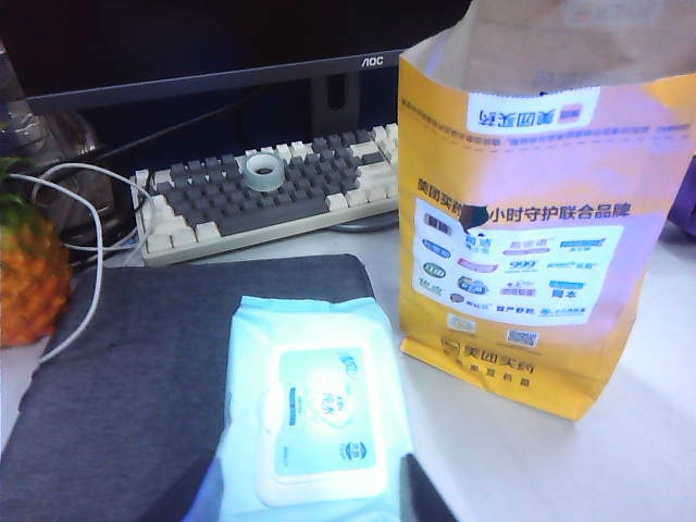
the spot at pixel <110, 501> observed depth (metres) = 0.316
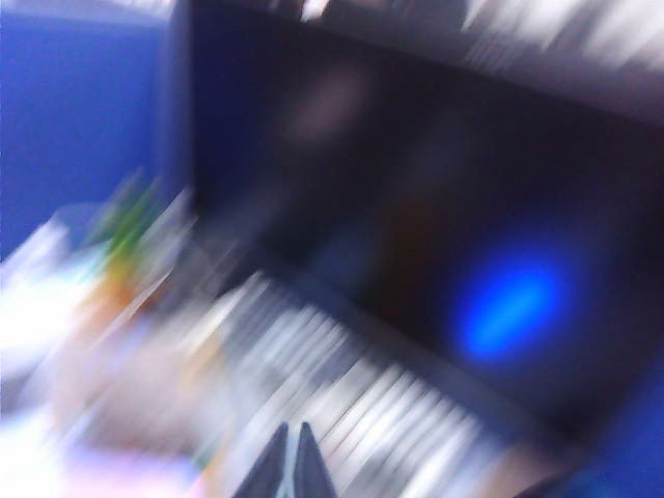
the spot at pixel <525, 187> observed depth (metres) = 0.414
